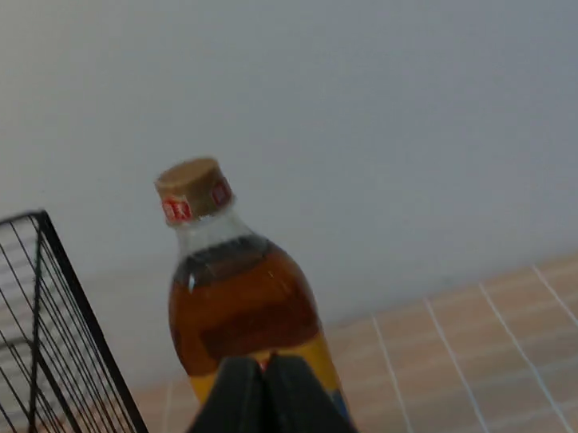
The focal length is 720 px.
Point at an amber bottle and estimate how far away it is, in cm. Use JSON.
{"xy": [239, 297], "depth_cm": 35.4}
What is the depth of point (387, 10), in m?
0.54
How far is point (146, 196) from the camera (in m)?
0.60
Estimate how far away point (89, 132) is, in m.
0.57
